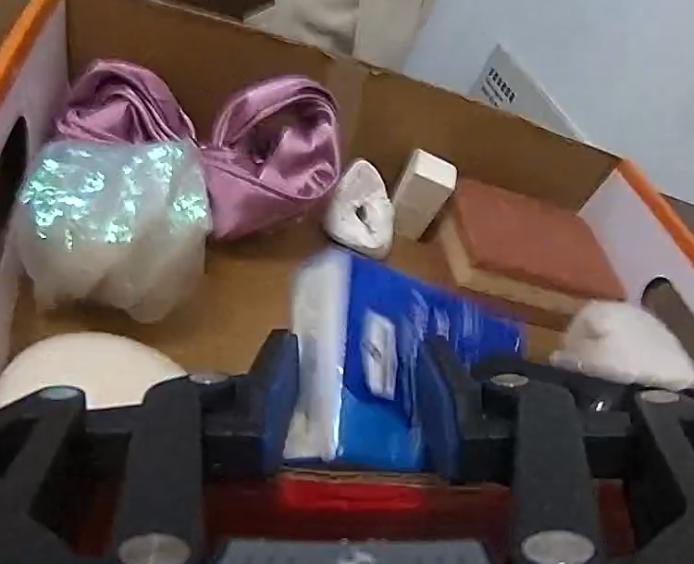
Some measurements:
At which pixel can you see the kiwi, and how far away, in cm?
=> I'd need a view that shows the kiwi, and this one doesn't.
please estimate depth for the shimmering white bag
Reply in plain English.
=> About 19.2 cm.
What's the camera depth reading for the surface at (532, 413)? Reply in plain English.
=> Maybe 9.5 cm.
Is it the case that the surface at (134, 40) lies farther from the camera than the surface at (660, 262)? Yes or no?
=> no
